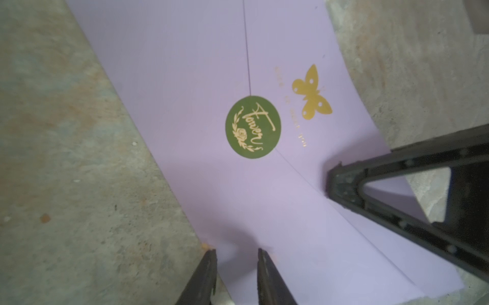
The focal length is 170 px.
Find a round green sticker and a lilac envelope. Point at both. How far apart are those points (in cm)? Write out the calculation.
Round green sticker: at (253, 127), depth ≈ 9.4 cm
Lilac envelope: at (172, 52), depth ≈ 8.2 cm
Offset in the image plane ≈ 5.1 cm
Depth offset = 9.4 − 8.2 = 1.2 cm
Straight-line distance = √(offset in the image plane² + depth offset²) = √(5.1² + 1.2²) = 5.2 cm
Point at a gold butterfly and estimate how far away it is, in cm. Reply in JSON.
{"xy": [303, 87], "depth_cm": 10.1}
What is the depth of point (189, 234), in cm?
8.9
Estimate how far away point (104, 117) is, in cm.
7.5
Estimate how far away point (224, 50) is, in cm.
8.8
